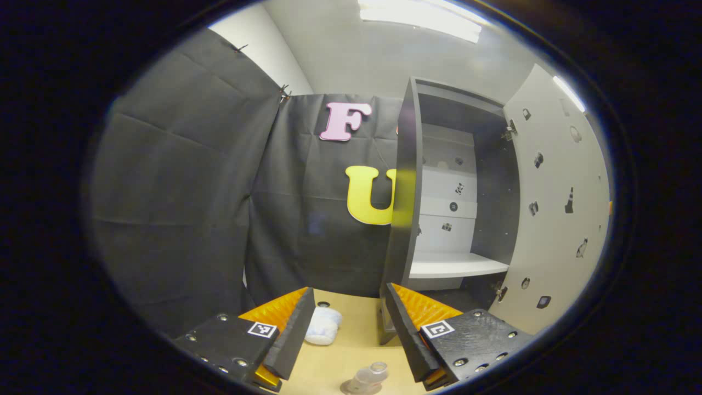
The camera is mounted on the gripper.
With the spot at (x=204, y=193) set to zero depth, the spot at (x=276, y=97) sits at 0.44 m.
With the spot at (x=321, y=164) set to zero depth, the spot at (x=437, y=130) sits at -0.24 m.
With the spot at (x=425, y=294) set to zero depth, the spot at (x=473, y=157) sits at 0.10 m.
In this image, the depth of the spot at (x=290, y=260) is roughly 0.88 m.
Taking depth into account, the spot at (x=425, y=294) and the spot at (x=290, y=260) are 0.71 m apart.
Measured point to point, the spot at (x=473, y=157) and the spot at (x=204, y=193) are 1.30 m apart.
